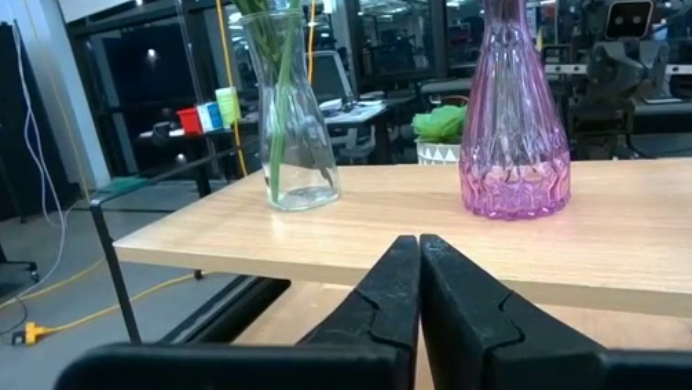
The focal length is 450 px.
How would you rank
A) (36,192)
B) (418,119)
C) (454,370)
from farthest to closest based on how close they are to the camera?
1. (36,192)
2. (418,119)
3. (454,370)

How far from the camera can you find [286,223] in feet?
1.047

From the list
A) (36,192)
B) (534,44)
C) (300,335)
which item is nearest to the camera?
(534,44)

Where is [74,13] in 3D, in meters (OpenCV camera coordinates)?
(-2.477, -1.664, 4.074)

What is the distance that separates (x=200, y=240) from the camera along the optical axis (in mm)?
316

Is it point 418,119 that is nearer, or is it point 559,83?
point 559,83

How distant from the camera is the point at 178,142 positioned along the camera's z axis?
8.266 feet

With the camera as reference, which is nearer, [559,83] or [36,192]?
[559,83]

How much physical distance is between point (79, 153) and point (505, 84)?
4724 millimetres

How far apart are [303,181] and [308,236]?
6.3cm

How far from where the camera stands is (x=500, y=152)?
0.260m

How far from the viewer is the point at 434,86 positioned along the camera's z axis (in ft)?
3.691

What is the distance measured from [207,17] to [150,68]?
0.791m

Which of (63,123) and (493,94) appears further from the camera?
(63,123)

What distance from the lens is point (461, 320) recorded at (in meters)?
0.068

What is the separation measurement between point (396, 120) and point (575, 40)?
1.823 m

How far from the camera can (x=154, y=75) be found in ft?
13.263

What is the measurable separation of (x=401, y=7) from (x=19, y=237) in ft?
11.304

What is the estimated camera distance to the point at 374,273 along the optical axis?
8.4 cm

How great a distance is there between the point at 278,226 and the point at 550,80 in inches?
16.05

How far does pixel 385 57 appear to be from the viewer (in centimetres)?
344.3

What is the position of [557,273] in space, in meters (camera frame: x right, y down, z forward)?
(0.099, 0.037, 0.205)

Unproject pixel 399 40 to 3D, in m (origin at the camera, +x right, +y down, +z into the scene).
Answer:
(0.416, -1.191, 3.382)
